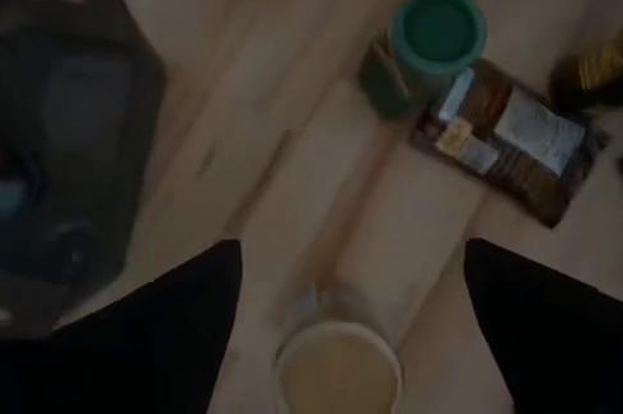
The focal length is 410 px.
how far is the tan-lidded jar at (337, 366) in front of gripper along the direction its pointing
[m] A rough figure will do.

approx. 0.05 m

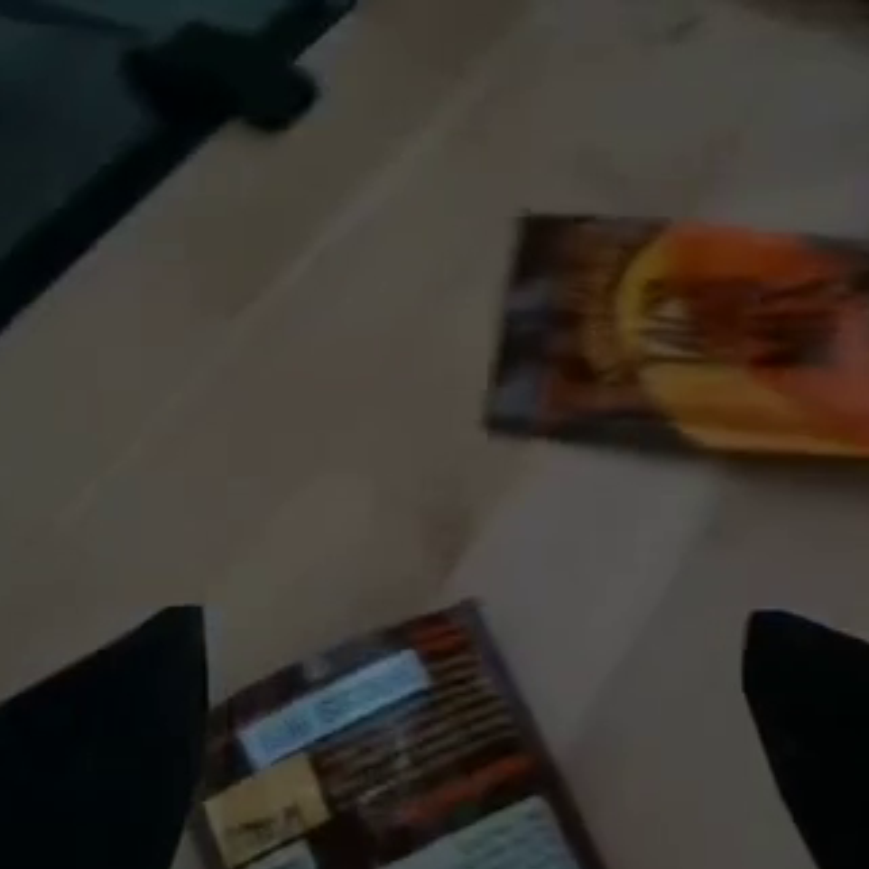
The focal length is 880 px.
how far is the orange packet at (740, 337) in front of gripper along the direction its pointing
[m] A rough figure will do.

approx. 0.14 m

